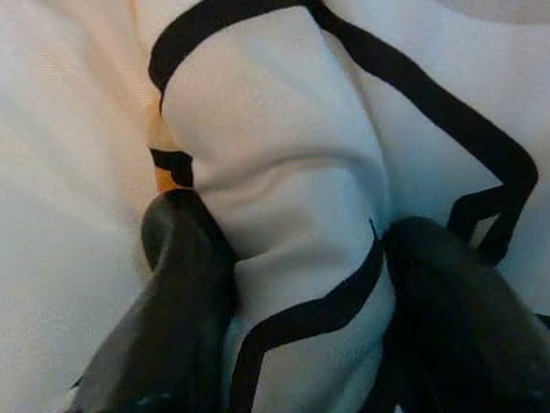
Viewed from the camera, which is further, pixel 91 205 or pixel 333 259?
pixel 91 205

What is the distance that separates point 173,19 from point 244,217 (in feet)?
0.111

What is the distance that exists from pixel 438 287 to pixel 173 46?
0.056 m

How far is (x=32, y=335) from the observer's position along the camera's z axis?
0.307 feet

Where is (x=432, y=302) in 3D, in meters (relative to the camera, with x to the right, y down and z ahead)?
(0.023, 0.014, 0.068)

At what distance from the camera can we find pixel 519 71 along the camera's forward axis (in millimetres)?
84

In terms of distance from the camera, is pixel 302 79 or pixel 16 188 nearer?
pixel 302 79

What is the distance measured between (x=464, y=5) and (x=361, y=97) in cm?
2.5

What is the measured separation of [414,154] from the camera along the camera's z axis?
85 millimetres

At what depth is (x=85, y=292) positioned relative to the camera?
0.321ft

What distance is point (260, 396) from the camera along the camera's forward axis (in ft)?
0.229

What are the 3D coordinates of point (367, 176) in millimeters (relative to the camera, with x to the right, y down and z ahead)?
(15, -5, 79)

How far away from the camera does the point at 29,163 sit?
0.104 meters

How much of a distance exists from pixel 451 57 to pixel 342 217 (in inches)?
1.44

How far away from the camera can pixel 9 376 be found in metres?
0.091

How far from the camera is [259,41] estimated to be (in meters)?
0.073

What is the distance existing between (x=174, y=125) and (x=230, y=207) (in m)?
0.018

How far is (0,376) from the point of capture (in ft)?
0.298

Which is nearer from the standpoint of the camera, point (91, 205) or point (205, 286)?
point (205, 286)

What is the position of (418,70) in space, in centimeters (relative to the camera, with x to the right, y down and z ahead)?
(2.5, -2.4, 8.3)

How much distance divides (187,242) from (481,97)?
5.7cm
